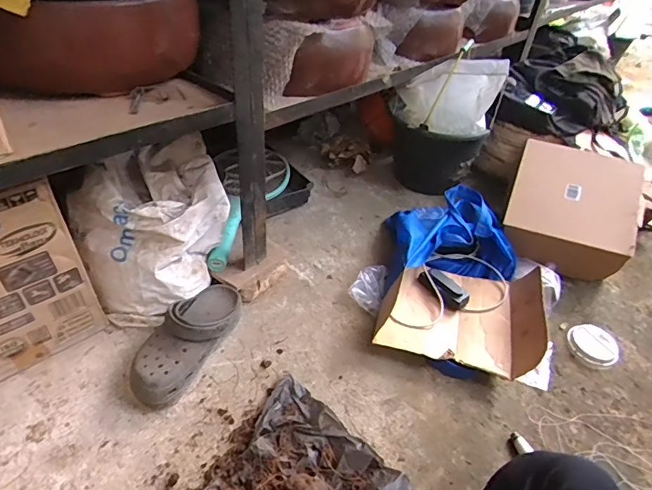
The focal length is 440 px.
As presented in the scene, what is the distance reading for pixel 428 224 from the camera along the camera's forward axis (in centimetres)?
102.4

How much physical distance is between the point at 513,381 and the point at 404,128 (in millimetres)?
687

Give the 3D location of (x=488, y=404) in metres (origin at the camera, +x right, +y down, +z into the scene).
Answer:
(0.277, 0.269, 0.743)

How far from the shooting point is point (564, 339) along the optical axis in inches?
33.74

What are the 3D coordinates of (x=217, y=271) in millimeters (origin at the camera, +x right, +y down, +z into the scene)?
(-206, 50, 851)

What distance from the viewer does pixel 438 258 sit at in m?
0.985

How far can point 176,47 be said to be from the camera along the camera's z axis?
71.4 cm

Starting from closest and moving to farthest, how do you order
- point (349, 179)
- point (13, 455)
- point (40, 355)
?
point (13, 455)
point (40, 355)
point (349, 179)

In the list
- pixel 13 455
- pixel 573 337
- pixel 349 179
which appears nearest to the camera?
pixel 13 455

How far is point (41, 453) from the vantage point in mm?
638

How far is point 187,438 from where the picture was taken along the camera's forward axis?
66.5 centimetres

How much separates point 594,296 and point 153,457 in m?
0.899

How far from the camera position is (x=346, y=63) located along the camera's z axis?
879 mm

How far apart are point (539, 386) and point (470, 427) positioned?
0.169 meters

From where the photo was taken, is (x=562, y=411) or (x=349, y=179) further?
(x=349, y=179)

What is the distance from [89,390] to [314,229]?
561 mm

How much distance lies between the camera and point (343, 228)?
1.074 m

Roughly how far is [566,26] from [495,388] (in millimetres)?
2082

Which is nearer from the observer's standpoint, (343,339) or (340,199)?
(343,339)

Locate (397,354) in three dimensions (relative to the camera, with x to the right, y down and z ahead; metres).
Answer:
(0.131, 0.199, 0.801)

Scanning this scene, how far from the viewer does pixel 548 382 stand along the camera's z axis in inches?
30.79

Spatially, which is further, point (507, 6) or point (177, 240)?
point (507, 6)

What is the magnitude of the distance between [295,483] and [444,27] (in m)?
1.047
